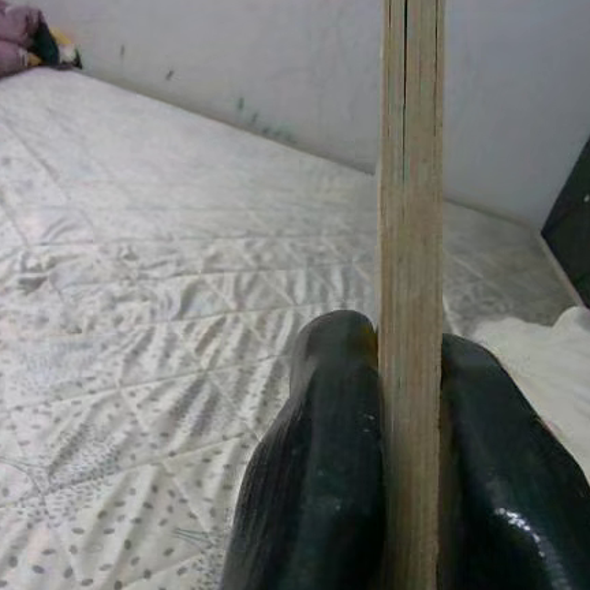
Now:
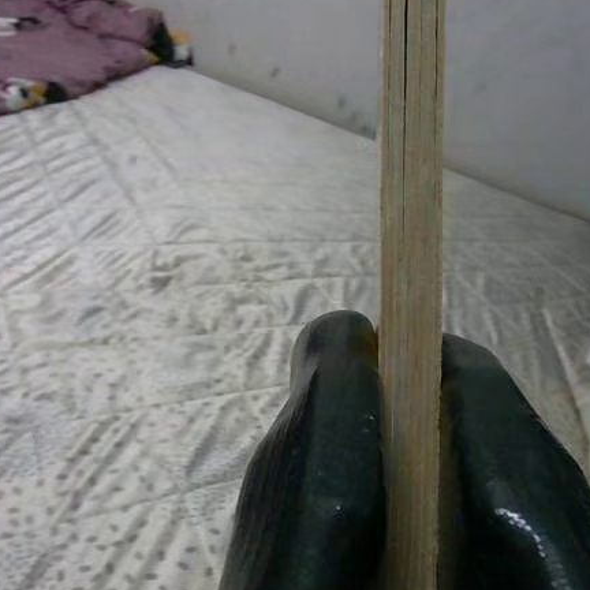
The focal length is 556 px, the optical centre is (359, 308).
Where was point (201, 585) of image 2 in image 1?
[59, 587]
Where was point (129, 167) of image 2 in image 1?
[1, 169]
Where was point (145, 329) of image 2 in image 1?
[9, 331]
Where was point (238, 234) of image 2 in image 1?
[123, 233]
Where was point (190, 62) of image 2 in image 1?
[77, 64]
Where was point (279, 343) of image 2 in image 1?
[161, 338]
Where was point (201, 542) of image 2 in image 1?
[61, 544]
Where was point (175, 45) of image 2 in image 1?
[59, 46]
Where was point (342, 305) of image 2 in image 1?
[231, 299]
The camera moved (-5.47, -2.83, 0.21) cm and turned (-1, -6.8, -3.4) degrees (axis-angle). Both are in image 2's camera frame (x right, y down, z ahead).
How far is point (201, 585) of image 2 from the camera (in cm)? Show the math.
Same point in image 1: (59, 587)
Lens distortion: small
With the camera's turn undone = (59, 587) rotated by (1, 6.8, 3.4) degrees = (127, 545)
Parallax in x = 127 - 201 = -74 px
Pixels from centre = 127 - 359 = -232 px
Depth = (focal length * move right - pixels from centre * move ahead) / parallax = (556 * (-5.47) - (-232) * 0.21) / (-74) = (-3041.32 - (-48.72)) / (-74) = -2992.6 / (-74) = 40.4 cm
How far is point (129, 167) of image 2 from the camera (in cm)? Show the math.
Same point in image 1: (1, 169)
Lens distortion: small
With the camera's turn undone = (1, 169) rotated by (1, 6.8, 3.4) degrees = (95, 150)
Parallax in x = 95 - 129 = -34 px
Pixels from centre = 95 - 359 = -264 px
Depth = (focal length * move right - pixels from centre * move ahead) / parallax = (556 * (-5.47) - (-264) * 0.21) / (-34) = (-3041.32 - (-55.44)) / (-34) = -2985.88 / (-34) = 87.8 cm
